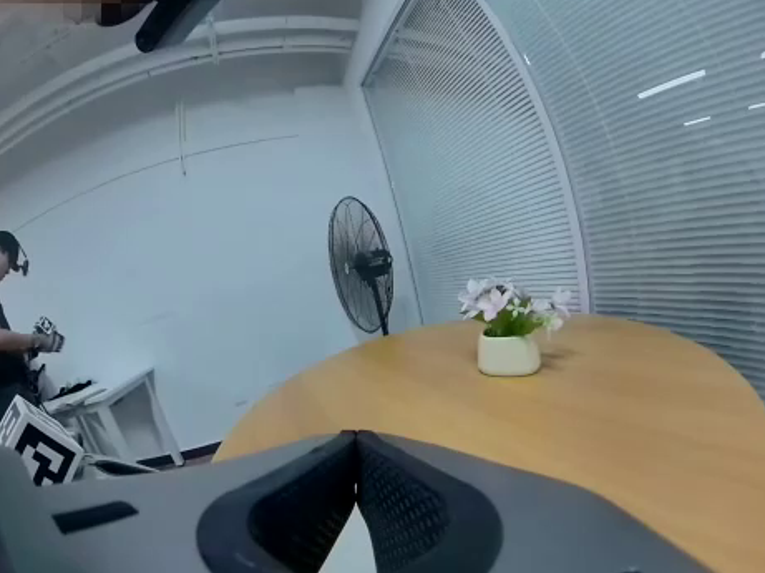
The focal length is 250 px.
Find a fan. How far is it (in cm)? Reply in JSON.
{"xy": [360, 261], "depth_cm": 142.3}
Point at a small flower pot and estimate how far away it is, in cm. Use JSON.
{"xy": [501, 356], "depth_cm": 42.9}
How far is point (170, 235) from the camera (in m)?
1.452
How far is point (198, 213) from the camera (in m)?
1.500
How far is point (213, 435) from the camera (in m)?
1.584
